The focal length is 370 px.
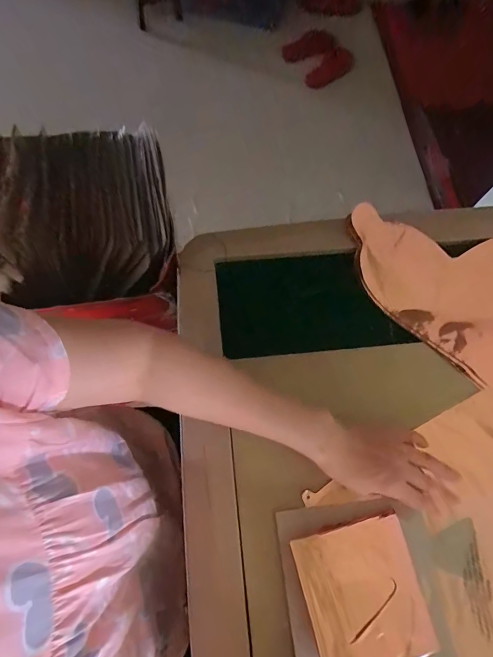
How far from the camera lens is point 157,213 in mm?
450

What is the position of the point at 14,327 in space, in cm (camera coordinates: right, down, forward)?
(-14.7, 0.0, 23.2)

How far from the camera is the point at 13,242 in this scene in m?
0.46

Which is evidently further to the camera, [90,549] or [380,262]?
[380,262]

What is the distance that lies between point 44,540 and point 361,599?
301 millimetres

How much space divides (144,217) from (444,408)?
42.4 cm

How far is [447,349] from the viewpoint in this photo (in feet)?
1.52

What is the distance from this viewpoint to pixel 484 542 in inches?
15.12

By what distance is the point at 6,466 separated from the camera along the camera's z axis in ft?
0.72

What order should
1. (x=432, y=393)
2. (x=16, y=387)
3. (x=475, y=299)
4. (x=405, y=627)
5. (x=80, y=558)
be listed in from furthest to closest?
(x=475, y=299)
(x=432, y=393)
(x=405, y=627)
(x=80, y=558)
(x=16, y=387)

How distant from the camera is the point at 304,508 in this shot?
387 millimetres

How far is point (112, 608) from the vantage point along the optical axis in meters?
0.30

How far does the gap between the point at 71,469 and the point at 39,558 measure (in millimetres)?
70

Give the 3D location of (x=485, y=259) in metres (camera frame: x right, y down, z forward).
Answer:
(0.318, -0.090, 0.500)

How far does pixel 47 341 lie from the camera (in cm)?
25.0

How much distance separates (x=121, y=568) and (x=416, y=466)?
30.5 centimetres

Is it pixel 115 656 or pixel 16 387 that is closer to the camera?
pixel 16 387

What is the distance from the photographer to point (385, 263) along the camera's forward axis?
1.607ft

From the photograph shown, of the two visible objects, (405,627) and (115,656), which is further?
(405,627)

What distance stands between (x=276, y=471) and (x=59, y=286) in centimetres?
36.9

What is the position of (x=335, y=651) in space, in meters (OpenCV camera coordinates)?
(0.084, 0.302, 0.317)

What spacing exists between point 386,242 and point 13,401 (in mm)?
452

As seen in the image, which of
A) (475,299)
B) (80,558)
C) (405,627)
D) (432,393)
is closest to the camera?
(80,558)
